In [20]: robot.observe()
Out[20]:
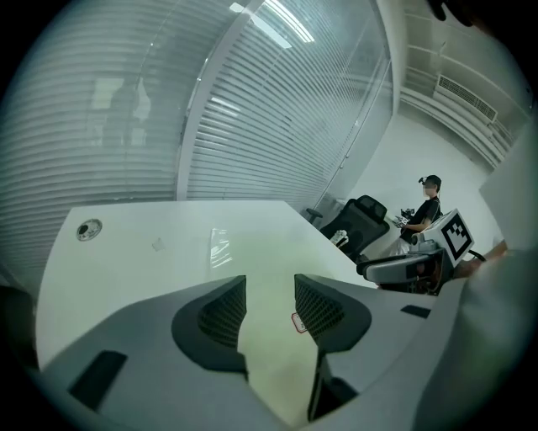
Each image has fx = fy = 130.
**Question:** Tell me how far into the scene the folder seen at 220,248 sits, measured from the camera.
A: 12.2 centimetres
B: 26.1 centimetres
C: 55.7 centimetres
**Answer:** B

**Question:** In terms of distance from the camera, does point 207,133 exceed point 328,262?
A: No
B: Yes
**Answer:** A

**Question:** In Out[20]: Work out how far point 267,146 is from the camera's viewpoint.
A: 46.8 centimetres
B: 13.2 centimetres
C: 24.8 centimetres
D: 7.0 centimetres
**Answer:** A

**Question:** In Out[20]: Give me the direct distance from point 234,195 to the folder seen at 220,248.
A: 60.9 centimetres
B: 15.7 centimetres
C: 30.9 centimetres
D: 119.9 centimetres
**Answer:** C

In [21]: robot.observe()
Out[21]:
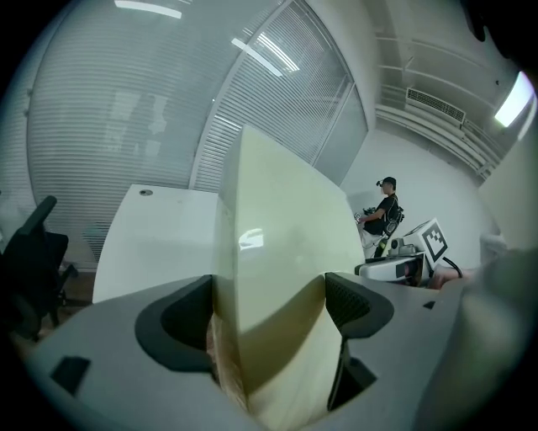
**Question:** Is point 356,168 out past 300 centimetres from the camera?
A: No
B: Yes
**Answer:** A

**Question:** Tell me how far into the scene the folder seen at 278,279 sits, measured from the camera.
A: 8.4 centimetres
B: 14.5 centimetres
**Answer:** A

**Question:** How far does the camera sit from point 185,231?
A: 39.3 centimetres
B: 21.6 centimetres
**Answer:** A

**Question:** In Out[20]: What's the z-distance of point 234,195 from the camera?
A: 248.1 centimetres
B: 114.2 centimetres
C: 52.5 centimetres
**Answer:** C

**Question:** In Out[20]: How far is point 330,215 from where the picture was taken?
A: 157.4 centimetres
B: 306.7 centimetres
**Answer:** A

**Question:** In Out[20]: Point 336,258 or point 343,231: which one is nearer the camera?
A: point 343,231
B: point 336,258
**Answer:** B

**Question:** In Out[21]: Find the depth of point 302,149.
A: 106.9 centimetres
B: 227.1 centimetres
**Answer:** A

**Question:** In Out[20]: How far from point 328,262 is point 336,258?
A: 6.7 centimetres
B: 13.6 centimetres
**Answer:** A

